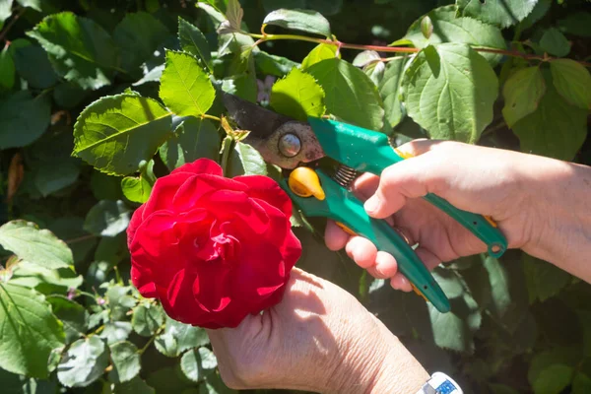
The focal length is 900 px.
The teal rubber grip at column 383, row 157: how long? A rough figure will do. Write numbers in words.
=> fourteen centimetres
closer one? the red rose at column 212, row 245 / the green leaf at column 450, row 92
=> the red rose
What distance separates the rose petal at column 201, row 167 from the green leaf at column 450, row 92? A rough figure will do. Write numbers in words.
=> eighteen centimetres
Check whether the width of the red rose at column 212, row 245 is under 17 centimetres. Answer yes or no.
=> yes
Does the width of the dark green leaf at column 120, row 132 exceed 9 centimetres? Answer yes or no.
=> no
Could you tell me the width of the green leaf at column 450, row 92? A rough figure will do. Write numbers in words.
=> six centimetres
